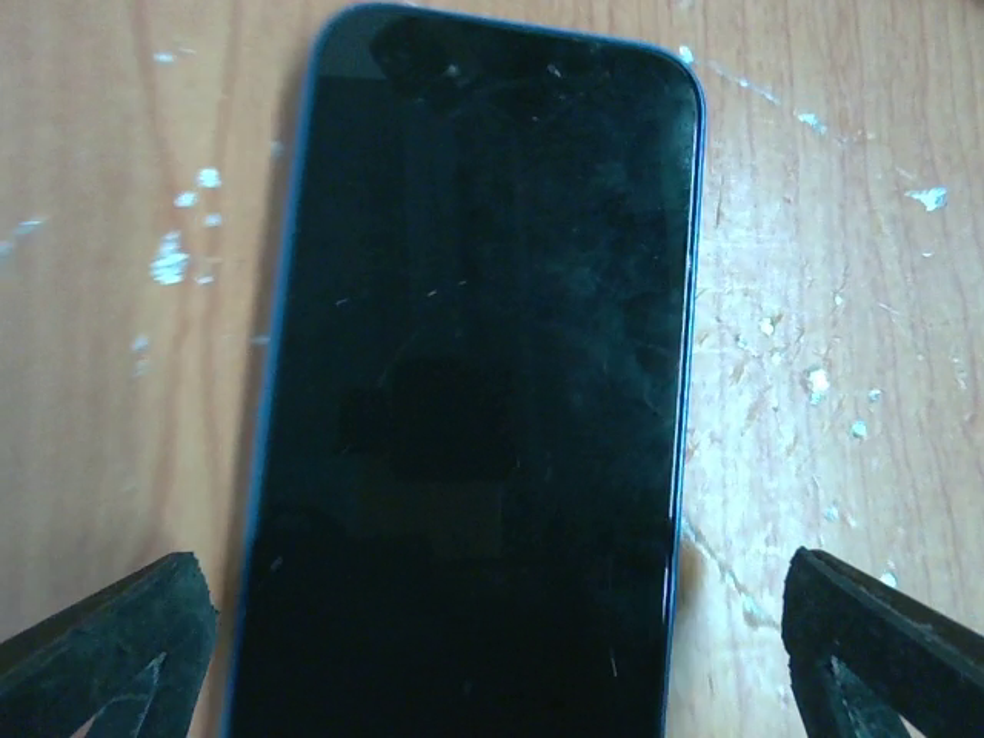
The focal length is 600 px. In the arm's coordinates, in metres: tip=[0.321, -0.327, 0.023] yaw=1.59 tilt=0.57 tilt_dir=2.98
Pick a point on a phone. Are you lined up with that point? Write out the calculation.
Phone: at (463, 537)
Spot straight below the gripper: (492, 584)
Offset right in the image ≈ -0.005 m
Offset up in the image ≈ 0.008 m
Image right, in the arm's axes = (cos(yaw), sin(yaw)) = (cos(1.59), sin(1.59)) = (-0.019, 1.000)
Image up, in the arm's axes = (-sin(yaw), cos(yaw)) = (-1.000, -0.019)
Move = offset right × image right + offset up × image up = -0.005 × (-0.019, 1.000) + 0.008 × (-1.000, -0.019) = (-0.008, -0.005) m
New position = tip + move = (0.321, -0.327) + (-0.008, -0.005) = (0.313, -0.332) m
Distance to move = √((-0.008)² + (-0.005)²) = 0.009 m
Lined up (within 0.02 m)? 0.009 < 0.02, so yes
